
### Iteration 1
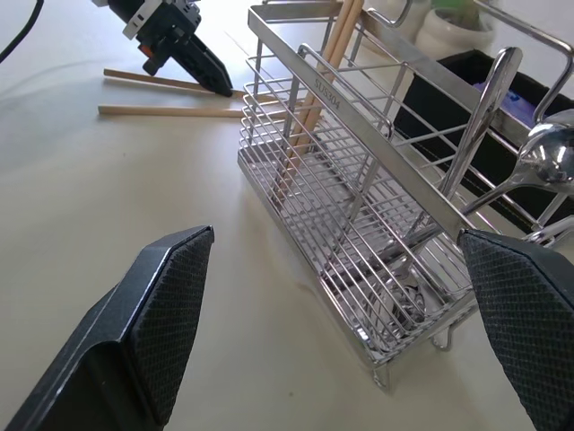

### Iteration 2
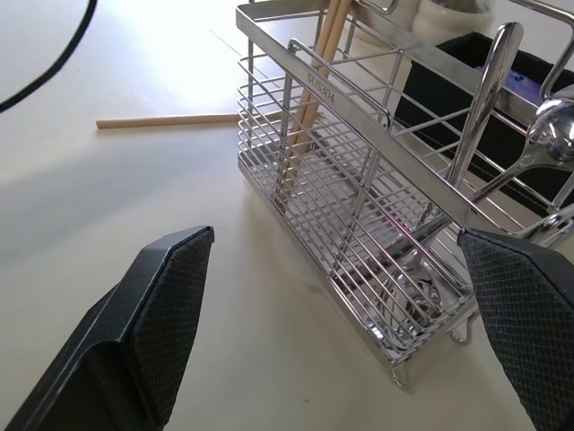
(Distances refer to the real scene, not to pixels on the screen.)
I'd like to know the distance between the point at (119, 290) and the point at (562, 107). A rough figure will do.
Approximately 20 centimeters.
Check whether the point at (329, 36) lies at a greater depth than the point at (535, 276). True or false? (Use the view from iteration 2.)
True.
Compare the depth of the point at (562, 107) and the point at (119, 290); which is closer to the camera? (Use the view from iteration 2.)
The point at (119, 290).
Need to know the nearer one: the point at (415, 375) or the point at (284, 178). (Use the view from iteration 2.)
The point at (415, 375).
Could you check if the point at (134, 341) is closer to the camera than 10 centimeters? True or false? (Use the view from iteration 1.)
True.
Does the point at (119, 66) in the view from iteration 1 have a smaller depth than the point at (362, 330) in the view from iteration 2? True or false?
False.
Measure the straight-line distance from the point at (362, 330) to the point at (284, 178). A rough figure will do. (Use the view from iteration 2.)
Approximately 12 centimeters.
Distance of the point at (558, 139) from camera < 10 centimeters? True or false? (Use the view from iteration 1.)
False.
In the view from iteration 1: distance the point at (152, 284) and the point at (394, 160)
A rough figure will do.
Approximately 12 centimeters.
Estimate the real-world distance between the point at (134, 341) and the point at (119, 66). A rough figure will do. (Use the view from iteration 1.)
Approximately 45 centimeters.
